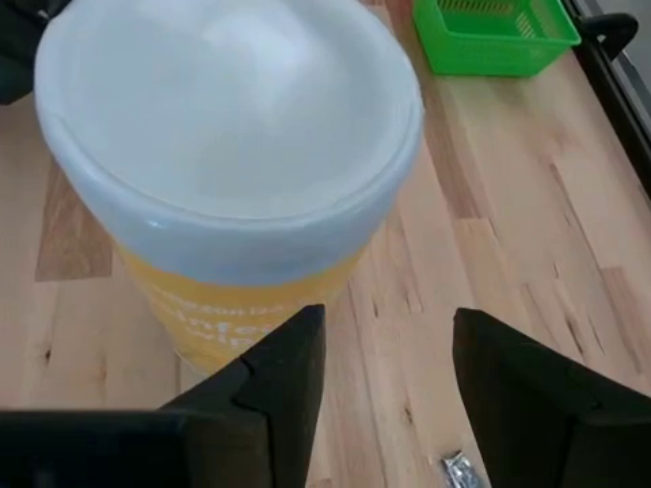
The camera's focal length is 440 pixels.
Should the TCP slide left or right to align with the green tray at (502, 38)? right
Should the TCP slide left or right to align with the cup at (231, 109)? left
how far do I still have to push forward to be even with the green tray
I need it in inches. approx. 14.2 inches
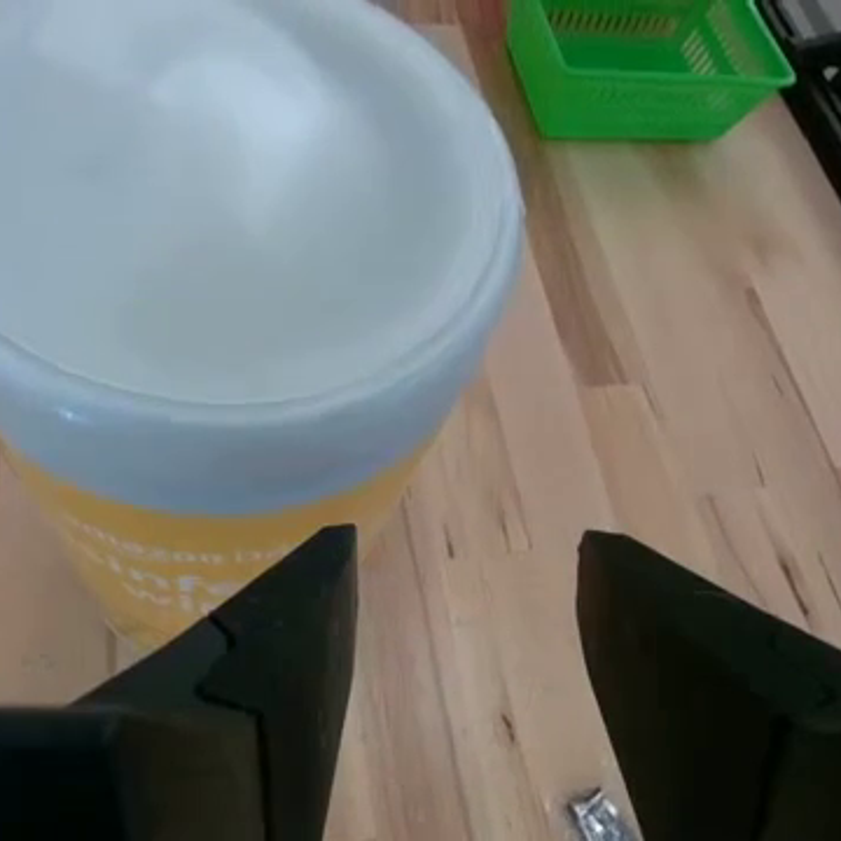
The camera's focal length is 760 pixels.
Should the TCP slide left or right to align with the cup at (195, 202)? left
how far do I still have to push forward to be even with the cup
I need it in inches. approx. 1.2 inches
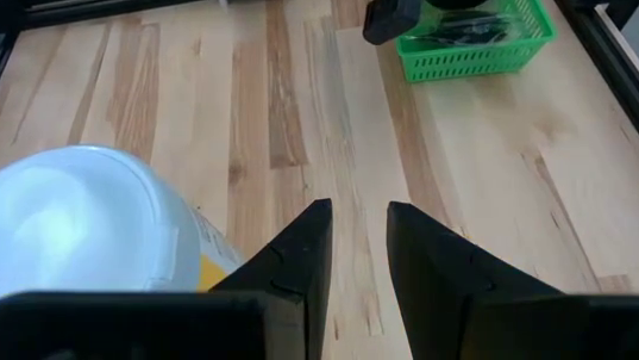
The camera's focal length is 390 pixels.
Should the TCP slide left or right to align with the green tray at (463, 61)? right
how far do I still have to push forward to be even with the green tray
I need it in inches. approx. 12.1 inches
